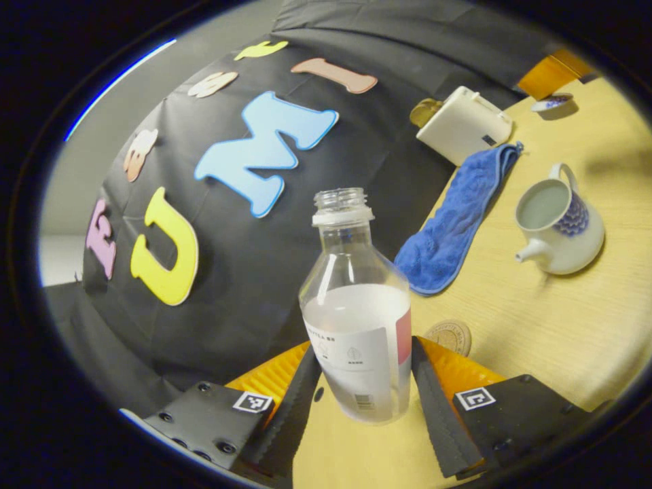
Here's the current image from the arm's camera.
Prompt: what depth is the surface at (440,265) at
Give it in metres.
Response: It's 0.306 m away.

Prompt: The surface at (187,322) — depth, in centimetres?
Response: Looks like 57.1 cm.

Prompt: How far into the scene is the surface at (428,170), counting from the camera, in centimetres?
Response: It's 52.1 cm away.

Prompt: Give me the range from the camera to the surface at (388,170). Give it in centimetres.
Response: Its depth is about 52.6 cm.

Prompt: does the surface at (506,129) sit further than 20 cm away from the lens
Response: yes

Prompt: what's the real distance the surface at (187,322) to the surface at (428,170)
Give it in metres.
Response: They're about 0.915 m apart.

